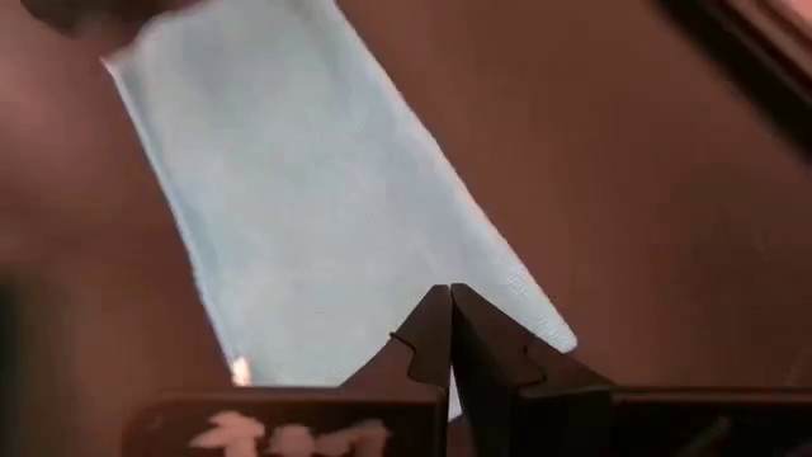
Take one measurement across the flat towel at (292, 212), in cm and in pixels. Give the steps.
Actual size ≈ 15.4 cm
Edges: (189, 255), (440, 152)
Size in the image = √((440 − 189)² + (255 − 152)²) = 271 px
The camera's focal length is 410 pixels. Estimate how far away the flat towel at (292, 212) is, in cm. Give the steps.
Distance from the camera = focal length × actual size ÷ size in the image = 410 × 15.4 ÷ 271 = 23.3 cm
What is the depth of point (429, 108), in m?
0.237
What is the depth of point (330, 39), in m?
0.261
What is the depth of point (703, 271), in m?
0.191
